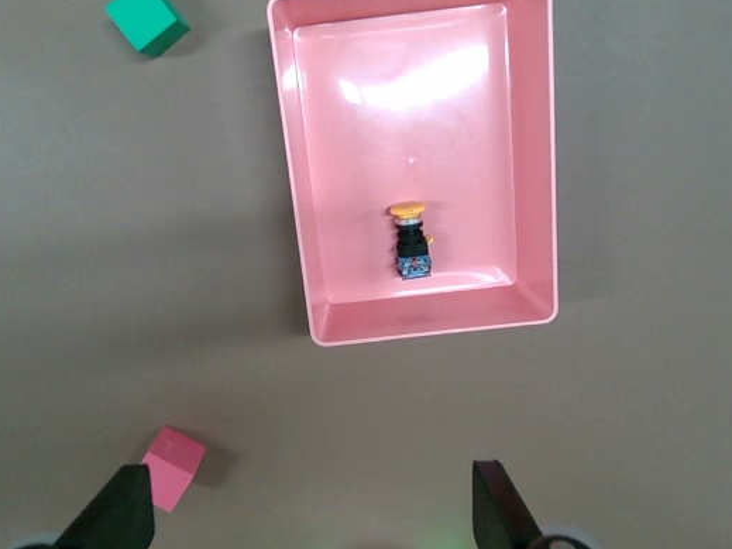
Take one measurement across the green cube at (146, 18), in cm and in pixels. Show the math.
Actual span ~ 5.2 cm
Edge pixels: (126, 36), (168, 0)
Span in pixels = sqrt((168 - 126)**2 + (36 - 0)**2) = 55 px
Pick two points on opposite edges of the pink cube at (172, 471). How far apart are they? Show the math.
Actual span ~ 5.8 cm
Edge pixels: (146, 456), (190, 482)
Span in pixels = sqrt((190 - 146)**2 + (482 - 456)**2) = 51 px
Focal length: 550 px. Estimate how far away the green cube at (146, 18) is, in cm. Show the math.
Depth = focal length * actual span / span in pixels = 550 * 5.2 / 55 = 52.0 cm
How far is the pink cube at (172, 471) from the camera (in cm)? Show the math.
Depth = focal length * actual span / span in pixels = 550 * 5.8 / 51 = 62.5 cm
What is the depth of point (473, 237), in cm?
61.0
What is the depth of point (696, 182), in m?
0.592
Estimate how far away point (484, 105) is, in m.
0.571
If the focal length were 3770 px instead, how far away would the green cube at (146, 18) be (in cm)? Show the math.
Depth = focal length * actual span / span in pixels = 3770 * 5.2 / 55 = 356.4 cm
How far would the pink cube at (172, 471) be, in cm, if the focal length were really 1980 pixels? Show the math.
Depth = focal length * actual span / span in pixels = 1980 * 5.8 / 51 = 225.2 cm
